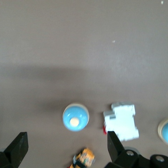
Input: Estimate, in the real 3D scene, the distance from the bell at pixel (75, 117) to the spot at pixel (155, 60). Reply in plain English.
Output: The segment joining the bell at pixel (75, 117) and the spot at pixel (155, 60) has a length of 8.7 inches.
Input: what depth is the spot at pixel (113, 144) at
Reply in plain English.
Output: The range from the camera to the spot at pixel (113, 144) is 4.9 inches.
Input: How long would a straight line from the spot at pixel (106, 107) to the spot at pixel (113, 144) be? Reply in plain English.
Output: The direct distance between the spot at pixel (106, 107) and the spot at pixel (113, 144) works out to 8.3 inches.
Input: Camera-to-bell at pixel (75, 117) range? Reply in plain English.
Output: The range from the camera to the bell at pixel (75, 117) is 11.7 inches.
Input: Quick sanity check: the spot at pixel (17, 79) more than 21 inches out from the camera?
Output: no
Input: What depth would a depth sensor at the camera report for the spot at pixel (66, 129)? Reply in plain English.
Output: The z-distance from the camera to the spot at pixel (66, 129) is 13.5 inches.
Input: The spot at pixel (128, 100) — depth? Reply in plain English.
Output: Relative to the camera, the spot at pixel (128, 100) sits at a depth of 12.9 inches.
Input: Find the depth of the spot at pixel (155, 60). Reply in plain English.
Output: In this image, the depth of the spot at pixel (155, 60) is roughly 12.4 inches.
